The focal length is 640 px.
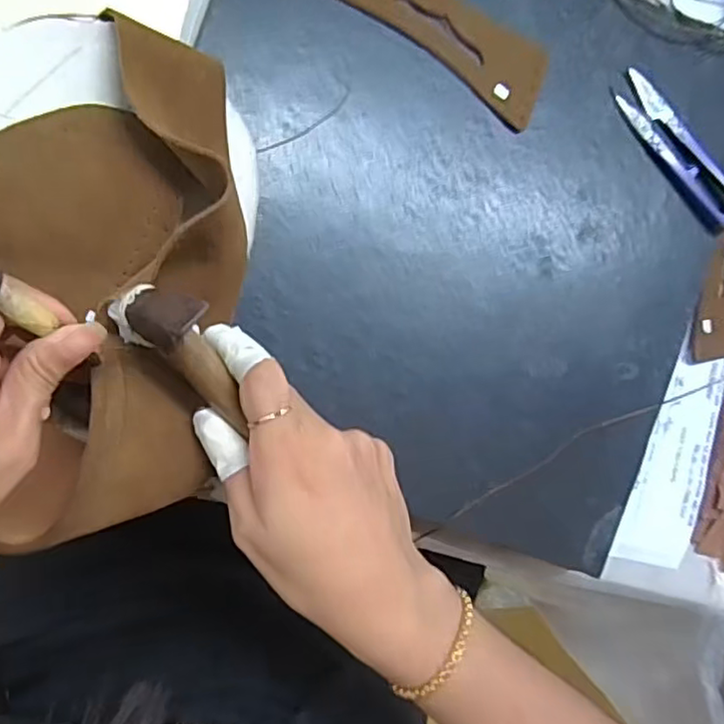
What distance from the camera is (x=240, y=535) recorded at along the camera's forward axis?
27.1cm

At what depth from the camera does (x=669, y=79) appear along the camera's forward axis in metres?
0.397

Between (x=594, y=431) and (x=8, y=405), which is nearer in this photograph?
(x=8, y=405)

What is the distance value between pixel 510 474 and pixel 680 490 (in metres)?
0.123

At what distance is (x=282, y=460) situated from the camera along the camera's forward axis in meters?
0.261

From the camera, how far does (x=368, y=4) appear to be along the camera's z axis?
34.6 cm

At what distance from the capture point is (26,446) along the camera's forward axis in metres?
0.219

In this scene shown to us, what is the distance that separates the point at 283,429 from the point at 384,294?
0.381ft

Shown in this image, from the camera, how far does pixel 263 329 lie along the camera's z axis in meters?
0.329

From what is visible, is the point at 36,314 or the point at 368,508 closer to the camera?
the point at 36,314

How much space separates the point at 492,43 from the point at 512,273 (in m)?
0.120

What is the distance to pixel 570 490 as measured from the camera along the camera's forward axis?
14.96 inches

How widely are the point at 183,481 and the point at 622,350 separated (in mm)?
253

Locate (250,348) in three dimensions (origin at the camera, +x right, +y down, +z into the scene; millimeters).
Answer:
(-49, -5, 269)

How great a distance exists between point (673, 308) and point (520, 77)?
0.152m

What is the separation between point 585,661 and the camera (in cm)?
61.6

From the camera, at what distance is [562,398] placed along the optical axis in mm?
381

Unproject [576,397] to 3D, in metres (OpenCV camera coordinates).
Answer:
(0.113, 0.021, 0.383)

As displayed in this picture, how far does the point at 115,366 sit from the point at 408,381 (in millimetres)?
157

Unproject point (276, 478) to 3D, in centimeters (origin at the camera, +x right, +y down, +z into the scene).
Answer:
(-3.7, 4.9, 26.1)

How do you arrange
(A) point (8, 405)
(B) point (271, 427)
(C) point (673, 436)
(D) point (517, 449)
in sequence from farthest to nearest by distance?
(C) point (673, 436) > (D) point (517, 449) > (B) point (271, 427) > (A) point (8, 405)

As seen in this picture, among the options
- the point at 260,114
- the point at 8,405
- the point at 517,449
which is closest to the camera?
the point at 8,405

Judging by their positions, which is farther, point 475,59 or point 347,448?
point 475,59
